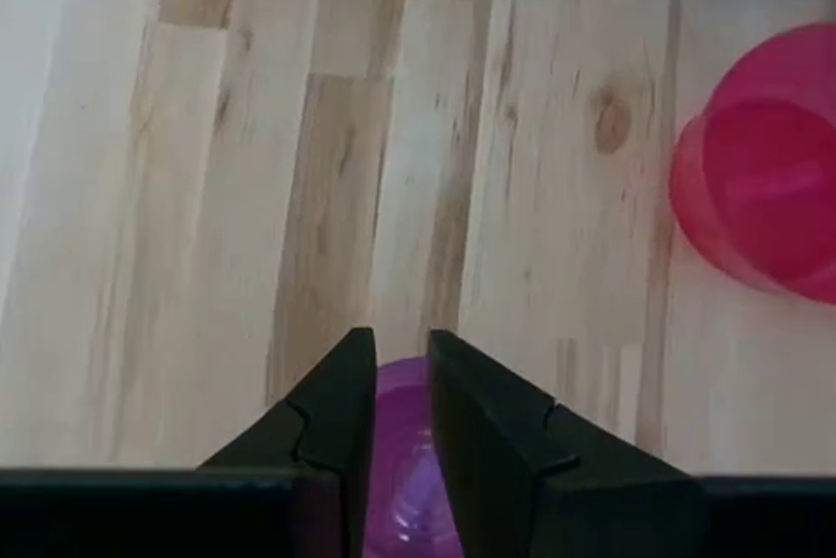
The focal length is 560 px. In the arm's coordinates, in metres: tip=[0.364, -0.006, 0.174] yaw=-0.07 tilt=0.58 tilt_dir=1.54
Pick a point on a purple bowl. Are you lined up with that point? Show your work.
Purple bowl: pixel (411, 539)
Going straight down, the gripper lands at: (384, 386)
Offset right in the picture ≈ 0.011 m
Offset up in the picture ≈ -0.068 m
Picture right, in the arm's axes = (cos(yaw), sin(yaw)) = (cos(-0.07), sin(-0.07)) = (0.998, -0.070)
Picture up, in the arm's axes = (-sin(yaw), cos(yaw)) = (0.070, 0.998)
Move = offset right * picture right + offset up * picture up = 0.011 * (0.998, -0.070) + (-0.068) * (0.070, 0.998) = (0.006, -0.069) m
Goal = tip + move = (0.364, -0.006) + (0.006, -0.069) = (0.370, -0.075) m
Length of the move = sqrt(0.006^2 + (-0.069)^2) = 0.069 m
Lined up (within 0.02 m)? 0.069 >= 0.02, so no
